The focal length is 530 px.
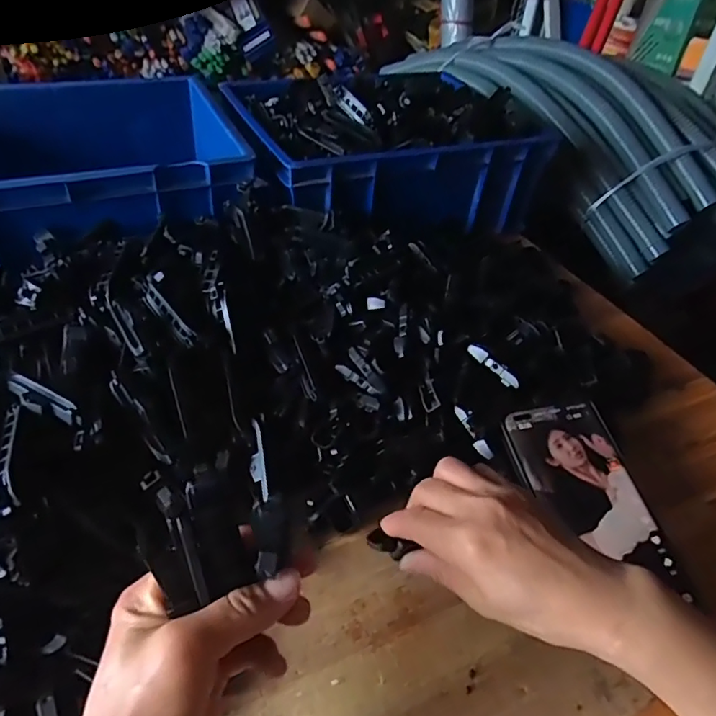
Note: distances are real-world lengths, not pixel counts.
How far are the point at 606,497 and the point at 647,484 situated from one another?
0.130ft

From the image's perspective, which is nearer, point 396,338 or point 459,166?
point 396,338

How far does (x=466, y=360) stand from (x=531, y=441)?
7.8 cm

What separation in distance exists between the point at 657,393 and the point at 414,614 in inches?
12.01

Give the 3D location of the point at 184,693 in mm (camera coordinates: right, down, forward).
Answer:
(-65, 126, 200)

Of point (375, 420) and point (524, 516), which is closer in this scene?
point (524, 516)

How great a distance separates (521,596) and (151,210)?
1.451 feet

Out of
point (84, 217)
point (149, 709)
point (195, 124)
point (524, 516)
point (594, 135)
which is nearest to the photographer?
point (149, 709)

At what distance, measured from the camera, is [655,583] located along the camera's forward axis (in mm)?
269

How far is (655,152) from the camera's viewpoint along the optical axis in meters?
0.743

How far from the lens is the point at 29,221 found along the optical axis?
18.21 inches

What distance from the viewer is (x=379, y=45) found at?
6.049 ft

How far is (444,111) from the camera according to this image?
2.074 ft

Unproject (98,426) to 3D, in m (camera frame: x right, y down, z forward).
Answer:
(-0.166, 0.044, 0.339)

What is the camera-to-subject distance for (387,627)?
0.324 metres

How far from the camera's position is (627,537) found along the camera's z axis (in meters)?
0.349

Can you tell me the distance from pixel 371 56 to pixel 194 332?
1767 mm

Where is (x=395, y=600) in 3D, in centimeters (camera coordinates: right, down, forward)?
(2.4, 15.3, 33.5)

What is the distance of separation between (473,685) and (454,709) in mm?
18

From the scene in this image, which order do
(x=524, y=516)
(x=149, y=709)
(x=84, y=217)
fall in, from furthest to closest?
(x=84, y=217) → (x=524, y=516) → (x=149, y=709)

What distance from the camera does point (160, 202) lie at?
49.7cm

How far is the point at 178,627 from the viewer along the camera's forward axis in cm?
20.9

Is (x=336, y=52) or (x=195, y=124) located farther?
(x=336, y=52)
